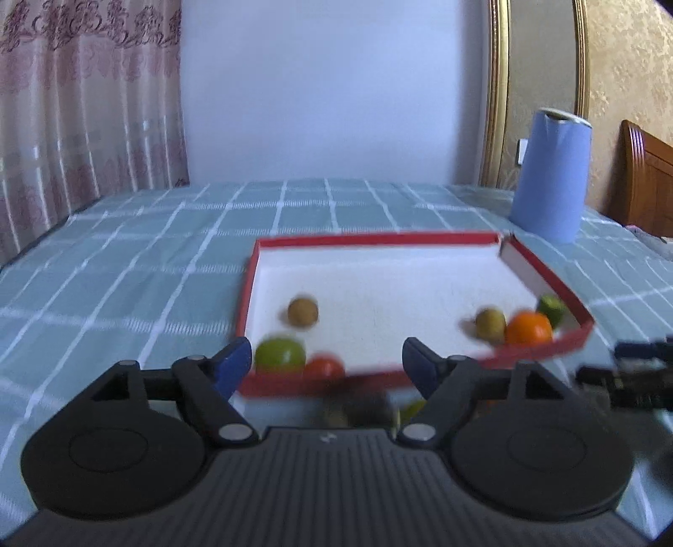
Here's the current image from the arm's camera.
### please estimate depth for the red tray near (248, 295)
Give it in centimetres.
Roughly 25.6 cm.

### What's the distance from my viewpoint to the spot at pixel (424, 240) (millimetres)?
Close to 354 mm.

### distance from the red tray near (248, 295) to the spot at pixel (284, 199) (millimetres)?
Approximately 327 mm.

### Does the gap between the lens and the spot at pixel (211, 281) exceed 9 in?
yes

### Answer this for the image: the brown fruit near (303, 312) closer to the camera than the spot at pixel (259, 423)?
no

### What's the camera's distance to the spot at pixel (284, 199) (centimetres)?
55.0 cm, roughly.

